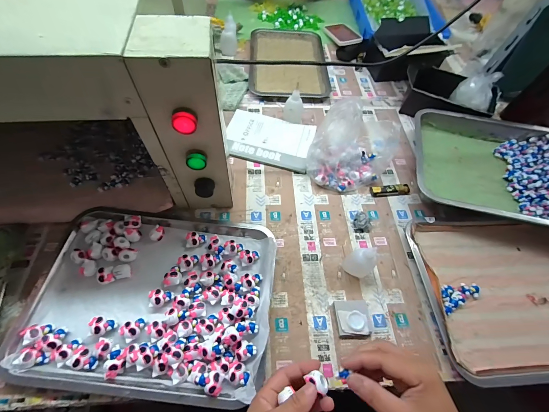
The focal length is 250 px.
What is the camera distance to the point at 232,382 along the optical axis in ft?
1.07

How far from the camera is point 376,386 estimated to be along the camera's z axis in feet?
0.83

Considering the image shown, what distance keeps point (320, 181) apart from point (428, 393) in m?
0.36

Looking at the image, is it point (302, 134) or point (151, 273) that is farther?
point (302, 134)

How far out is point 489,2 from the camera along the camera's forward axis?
0.77 metres

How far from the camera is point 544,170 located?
491 mm

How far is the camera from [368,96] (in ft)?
2.21

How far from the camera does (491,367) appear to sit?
14.07 inches

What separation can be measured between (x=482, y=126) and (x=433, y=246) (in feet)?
0.99

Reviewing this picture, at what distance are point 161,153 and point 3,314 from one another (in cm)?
33.0

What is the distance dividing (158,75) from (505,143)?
2.209ft

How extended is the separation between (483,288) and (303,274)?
0.30 m

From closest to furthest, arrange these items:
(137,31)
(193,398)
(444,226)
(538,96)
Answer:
(137,31)
(193,398)
(444,226)
(538,96)

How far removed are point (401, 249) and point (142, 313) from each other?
44.4 cm

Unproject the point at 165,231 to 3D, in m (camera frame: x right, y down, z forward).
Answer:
(-0.190, 0.045, 0.439)

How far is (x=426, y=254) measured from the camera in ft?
1.47

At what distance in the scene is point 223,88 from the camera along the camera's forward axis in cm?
64.7

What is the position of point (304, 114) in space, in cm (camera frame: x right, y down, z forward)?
(7.3, -22.3, 63.0)

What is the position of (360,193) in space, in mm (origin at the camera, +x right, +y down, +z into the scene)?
(175, -26, 525)

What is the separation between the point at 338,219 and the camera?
1.600 ft

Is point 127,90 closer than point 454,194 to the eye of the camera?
Yes

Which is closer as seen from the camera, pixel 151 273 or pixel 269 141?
pixel 151 273

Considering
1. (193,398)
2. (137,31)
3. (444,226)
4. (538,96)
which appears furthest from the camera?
(538,96)
